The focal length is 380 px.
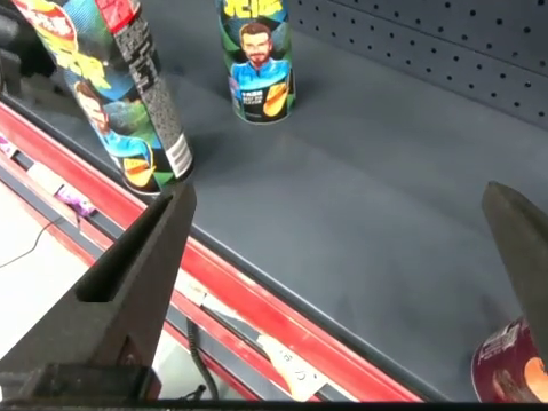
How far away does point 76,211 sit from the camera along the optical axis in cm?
85.5

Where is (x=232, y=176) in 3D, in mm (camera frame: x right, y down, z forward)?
(-36, -25, 344)

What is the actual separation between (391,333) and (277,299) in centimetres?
8.3

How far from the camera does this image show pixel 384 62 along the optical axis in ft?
1.384

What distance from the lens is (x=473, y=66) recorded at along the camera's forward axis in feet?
1.179

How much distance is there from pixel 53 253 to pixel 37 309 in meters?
0.200

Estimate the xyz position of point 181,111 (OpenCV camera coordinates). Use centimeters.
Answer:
(-9.5, -9.8, 40.4)

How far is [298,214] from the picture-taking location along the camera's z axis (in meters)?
0.314

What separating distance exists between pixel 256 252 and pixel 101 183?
0.548 feet

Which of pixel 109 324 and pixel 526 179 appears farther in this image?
pixel 526 179

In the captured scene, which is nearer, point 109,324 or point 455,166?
point 109,324

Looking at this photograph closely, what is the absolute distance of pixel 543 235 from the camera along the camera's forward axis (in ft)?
0.288

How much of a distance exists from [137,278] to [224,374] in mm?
1042

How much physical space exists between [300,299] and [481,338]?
126mm

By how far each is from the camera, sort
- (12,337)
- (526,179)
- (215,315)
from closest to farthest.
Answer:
(526,179)
(215,315)
(12,337)

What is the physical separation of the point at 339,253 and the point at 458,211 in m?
0.109

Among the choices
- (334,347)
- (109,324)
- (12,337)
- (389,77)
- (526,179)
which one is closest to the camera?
(109,324)

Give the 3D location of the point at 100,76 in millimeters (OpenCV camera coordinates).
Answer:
(-104, -78, 239)

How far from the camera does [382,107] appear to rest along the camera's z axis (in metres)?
0.385

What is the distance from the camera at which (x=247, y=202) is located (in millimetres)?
326

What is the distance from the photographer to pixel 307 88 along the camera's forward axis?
0.408 m

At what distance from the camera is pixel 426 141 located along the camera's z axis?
0.352m

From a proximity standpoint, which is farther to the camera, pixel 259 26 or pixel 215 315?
pixel 215 315
